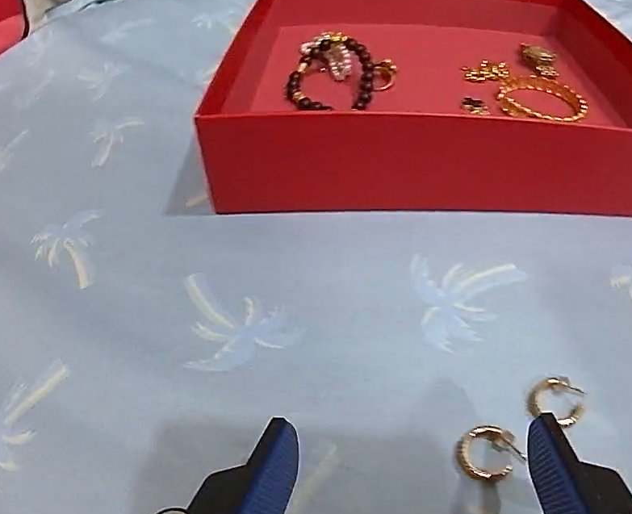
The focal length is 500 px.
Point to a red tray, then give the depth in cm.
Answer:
(458,166), 19.1 cm

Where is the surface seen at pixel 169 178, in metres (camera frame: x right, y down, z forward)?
(-0.074, -0.039, 0.239)

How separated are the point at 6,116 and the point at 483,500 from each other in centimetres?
39.3

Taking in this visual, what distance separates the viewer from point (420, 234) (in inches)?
7.89

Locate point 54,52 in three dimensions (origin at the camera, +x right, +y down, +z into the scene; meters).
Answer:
(-0.235, -0.178, 0.365)

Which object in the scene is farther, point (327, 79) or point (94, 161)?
point (327, 79)

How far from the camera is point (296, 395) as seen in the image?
0.151 metres

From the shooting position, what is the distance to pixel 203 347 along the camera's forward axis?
16.7 centimetres

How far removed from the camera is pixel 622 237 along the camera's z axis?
19.4 cm

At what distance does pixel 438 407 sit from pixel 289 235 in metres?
0.095

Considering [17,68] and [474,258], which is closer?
[474,258]

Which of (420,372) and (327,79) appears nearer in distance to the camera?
(420,372)

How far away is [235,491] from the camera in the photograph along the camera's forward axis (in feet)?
0.283

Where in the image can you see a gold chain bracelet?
(543,103)

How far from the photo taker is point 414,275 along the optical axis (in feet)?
0.604

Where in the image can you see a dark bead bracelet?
[329,81]

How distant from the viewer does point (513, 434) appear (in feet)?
0.443

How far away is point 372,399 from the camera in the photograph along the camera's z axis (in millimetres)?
148

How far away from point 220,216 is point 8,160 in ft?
0.581

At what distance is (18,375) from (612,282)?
0.780 feet
